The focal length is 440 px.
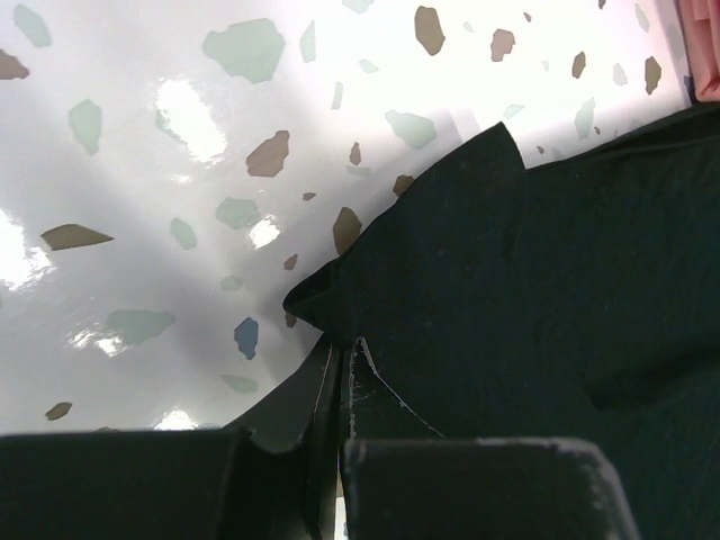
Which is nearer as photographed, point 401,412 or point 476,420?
point 401,412

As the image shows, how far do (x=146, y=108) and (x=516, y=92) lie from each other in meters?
0.158

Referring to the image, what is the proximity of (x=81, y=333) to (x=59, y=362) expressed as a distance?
0.011m

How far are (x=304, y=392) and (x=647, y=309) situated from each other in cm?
24.1

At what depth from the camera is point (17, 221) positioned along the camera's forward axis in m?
0.130

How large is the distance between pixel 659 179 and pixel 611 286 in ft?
0.225

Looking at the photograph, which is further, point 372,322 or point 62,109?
point 372,322

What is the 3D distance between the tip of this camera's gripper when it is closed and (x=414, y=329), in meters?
0.048

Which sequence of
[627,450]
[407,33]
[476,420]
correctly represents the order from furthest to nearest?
[627,450] > [476,420] > [407,33]

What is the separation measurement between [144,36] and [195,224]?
0.061 meters

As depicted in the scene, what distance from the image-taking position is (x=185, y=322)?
15.5 cm

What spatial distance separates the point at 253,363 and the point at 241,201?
0.200 ft

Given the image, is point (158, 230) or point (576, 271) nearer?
point (158, 230)

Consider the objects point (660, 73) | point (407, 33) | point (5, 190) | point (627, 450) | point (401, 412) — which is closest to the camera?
point (401, 412)

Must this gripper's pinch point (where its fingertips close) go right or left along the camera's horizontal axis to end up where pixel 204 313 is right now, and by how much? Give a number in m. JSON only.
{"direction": "left", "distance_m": 0.050}

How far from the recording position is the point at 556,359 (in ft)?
0.755

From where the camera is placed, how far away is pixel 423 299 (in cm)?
18.7

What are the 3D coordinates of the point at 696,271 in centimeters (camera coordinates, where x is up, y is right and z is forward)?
(0.1, 20.5, 27.0)

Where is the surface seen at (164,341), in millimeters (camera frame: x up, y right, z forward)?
(-24, -71, 153)

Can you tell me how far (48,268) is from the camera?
5.33 inches

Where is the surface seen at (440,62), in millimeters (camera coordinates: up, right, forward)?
(89, 31, 185)

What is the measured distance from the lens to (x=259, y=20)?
15.2 cm

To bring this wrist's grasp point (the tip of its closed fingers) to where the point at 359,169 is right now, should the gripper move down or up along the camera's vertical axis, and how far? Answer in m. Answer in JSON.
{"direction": "up", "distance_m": 0.066}

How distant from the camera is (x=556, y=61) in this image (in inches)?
8.33

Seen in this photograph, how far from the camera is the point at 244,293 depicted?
6.39 inches

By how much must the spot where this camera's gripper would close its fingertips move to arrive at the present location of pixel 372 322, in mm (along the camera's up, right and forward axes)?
(5, 10, 29)

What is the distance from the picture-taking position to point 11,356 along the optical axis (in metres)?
0.134
